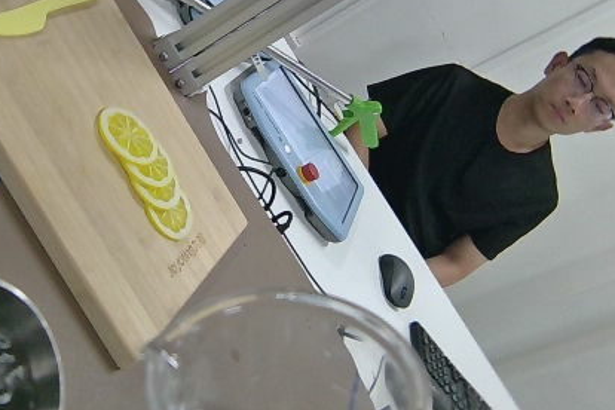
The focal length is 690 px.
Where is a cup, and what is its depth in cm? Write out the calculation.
Pixel: (269, 382)
Edges: (146, 381), (427, 381)
Span in pixels = 427 - 146 = 281 px
Actual span: about 5.2 cm
Depth = focal length * actual span / span in pixels = 690 * 5.2 / 281 = 12.8 cm
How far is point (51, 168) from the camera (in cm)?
52.0
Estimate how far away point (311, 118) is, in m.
1.24
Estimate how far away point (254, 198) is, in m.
0.75
